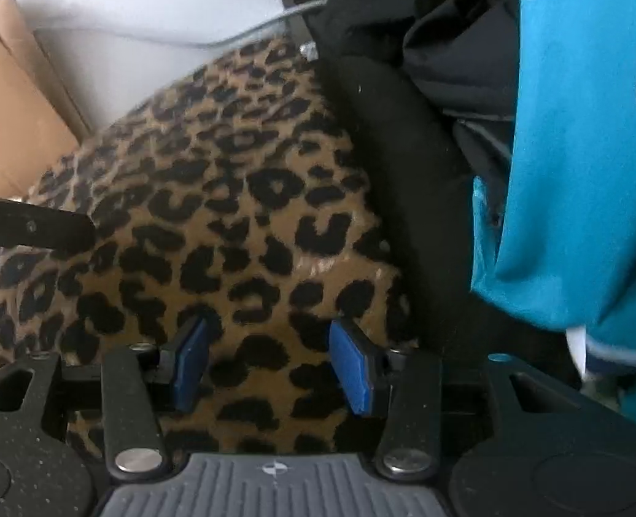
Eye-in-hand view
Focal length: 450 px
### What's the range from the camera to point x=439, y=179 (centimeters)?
24.5 centimeters

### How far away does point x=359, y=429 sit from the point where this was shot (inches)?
6.0 inches

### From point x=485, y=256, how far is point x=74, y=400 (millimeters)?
176 millimeters

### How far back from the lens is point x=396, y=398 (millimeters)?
76 millimeters

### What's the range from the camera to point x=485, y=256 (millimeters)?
201 millimeters

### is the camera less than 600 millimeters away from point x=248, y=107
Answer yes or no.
Yes

